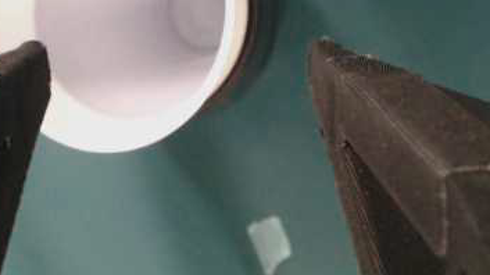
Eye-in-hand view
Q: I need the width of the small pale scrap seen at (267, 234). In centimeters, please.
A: 1.3 cm
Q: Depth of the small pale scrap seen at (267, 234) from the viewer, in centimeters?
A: 33.0 cm
